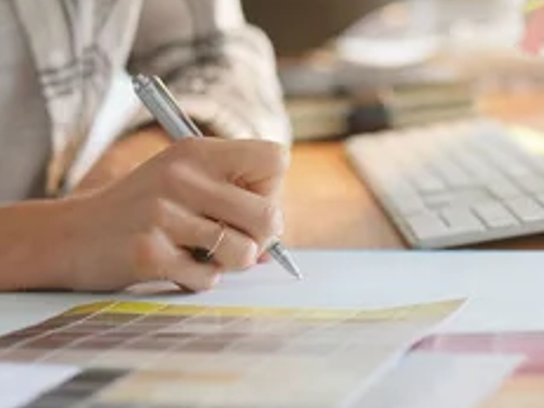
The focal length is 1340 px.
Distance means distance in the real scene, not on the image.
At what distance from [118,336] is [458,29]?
3.85 ft

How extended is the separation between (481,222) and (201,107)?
0.27 m

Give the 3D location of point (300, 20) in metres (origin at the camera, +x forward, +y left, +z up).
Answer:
(1.45, -0.03, 0.20)

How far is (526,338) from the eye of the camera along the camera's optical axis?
0.53m

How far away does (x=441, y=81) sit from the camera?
1.17 m

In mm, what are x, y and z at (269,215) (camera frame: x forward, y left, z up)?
(666, 1, -6)

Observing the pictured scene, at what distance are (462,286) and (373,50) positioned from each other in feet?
2.97

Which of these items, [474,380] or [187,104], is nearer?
[474,380]

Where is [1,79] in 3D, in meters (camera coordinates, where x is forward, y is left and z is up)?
(1.00, 0.20, 0.09)

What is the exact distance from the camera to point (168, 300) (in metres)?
0.64

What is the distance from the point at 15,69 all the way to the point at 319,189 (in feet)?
0.80

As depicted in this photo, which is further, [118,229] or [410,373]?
[118,229]

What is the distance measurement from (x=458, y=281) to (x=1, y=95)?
0.47 meters

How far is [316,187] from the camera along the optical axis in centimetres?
96

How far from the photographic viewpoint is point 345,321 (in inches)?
22.7

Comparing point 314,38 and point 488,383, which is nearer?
point 488,383

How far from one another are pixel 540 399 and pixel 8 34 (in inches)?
25.3

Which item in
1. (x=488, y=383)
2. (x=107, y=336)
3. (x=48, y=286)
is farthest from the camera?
(x=48, y=286)

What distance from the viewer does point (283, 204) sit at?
0.90m

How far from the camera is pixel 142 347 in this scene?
547mm

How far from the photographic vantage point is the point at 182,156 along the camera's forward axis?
68cm

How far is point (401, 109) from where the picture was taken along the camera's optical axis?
114 cm

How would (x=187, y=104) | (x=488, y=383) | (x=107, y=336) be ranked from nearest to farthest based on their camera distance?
(x=488, y=383)
(x=107, y=336)
(x=187, y=104)
